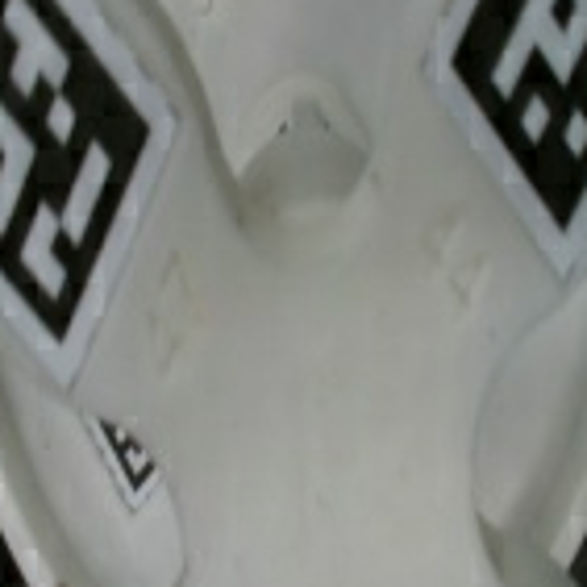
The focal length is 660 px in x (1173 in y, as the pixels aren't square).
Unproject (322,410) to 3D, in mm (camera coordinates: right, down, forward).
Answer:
(4, 9, 89)

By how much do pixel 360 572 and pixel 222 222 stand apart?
3.4cm

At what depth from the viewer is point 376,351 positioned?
8.8cm

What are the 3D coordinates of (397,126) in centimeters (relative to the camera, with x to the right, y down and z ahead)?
(1.3, -1.2, 8.4)

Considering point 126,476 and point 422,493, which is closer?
point 422,493

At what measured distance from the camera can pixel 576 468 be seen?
0.196m

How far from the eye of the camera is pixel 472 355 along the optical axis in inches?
3.47

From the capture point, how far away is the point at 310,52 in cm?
18.6

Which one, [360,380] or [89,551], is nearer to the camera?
[360,380]

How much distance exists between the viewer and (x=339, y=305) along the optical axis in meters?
0.087

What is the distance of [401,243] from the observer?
0.282ft

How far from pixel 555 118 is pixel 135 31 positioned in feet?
0.168

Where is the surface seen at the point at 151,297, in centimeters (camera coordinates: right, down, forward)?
(-1.8, 0.0, 8.5)

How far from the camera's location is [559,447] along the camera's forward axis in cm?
20.4

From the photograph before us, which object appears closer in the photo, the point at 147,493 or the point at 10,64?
the point at 10,64

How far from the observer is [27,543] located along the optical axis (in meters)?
0.195

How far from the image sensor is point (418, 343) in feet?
0.288

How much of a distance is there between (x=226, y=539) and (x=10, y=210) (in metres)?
0.036
